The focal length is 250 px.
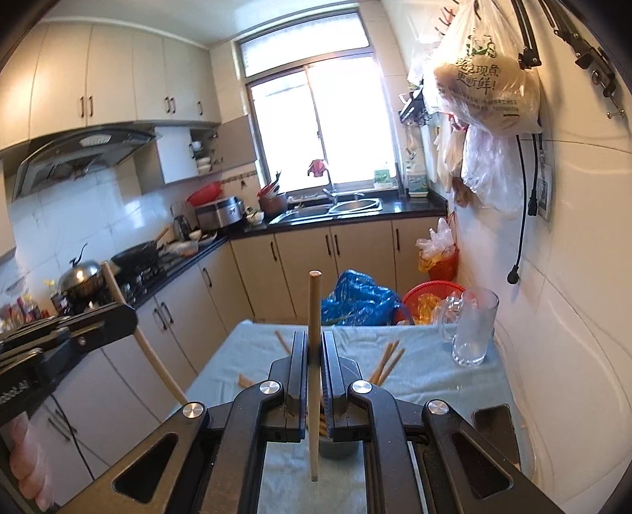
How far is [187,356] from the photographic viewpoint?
3.784 ft

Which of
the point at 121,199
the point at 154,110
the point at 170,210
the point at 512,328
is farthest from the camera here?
the point at 170,210

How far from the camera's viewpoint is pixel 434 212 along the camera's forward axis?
128.1cm

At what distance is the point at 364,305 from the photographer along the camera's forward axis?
0.80m

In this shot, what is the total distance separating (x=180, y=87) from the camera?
1.31m

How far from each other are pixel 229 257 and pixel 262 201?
50.5 cm

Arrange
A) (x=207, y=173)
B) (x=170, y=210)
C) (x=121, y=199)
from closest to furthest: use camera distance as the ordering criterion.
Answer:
(x=121, y=199), (x=170, y=210), (x=207, y=173)

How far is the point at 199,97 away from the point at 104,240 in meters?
1.29

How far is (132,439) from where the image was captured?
65.1cm

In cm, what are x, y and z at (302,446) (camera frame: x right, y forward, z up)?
(-2.0, 32.8, -31.9)

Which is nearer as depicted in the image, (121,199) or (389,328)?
(389,328)

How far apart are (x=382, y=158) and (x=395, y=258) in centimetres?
86.9

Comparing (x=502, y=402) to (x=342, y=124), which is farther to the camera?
(x=342, y=124)

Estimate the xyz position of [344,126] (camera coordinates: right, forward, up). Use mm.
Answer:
(234, 1777, 1049)

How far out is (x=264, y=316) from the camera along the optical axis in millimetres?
1874

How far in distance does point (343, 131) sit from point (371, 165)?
1.167 ft

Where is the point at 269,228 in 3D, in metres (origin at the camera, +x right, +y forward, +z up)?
(-0.299, 1.563, 0.182)

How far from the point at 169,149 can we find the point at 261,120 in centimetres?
87.2

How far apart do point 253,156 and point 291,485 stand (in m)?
2.12

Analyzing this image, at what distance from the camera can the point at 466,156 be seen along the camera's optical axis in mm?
499

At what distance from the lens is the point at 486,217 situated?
2.353 ft

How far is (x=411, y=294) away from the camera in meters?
0.91
